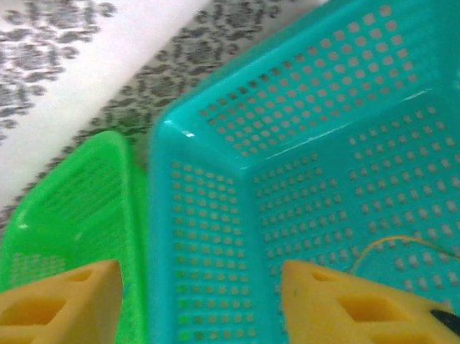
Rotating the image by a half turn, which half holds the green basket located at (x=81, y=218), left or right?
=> right
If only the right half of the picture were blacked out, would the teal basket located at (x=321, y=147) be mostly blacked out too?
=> yes
